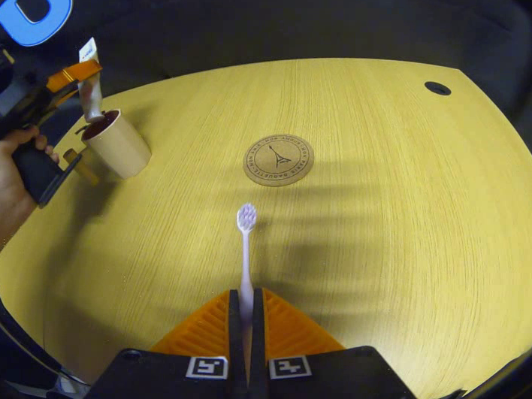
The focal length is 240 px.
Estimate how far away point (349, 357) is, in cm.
5.9
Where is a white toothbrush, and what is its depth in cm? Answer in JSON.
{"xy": [246, 213], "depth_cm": 19.6}
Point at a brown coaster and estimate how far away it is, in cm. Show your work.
Pixel: (280, 157)
Endpoints: (244, 160), (312, 160)
Size in pixels = 312 - 244 = 68 px
Real size ≈ 9.1 cm
Depth = focal length × real size / size in pixels = 240 × 9.1 / 68 = 32.1 cm
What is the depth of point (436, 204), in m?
0.203
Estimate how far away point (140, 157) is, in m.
0.370
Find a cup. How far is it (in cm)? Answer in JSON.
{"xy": [113, 138], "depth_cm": 31.3}
